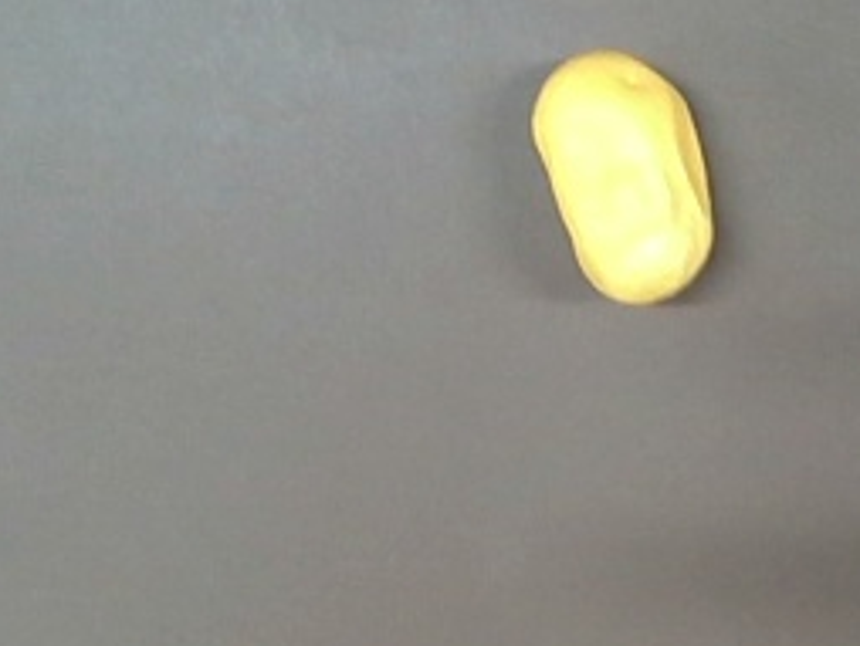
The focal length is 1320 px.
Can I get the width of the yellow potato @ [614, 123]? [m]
0.053 m
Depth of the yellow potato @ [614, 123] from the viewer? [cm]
44.4 cm
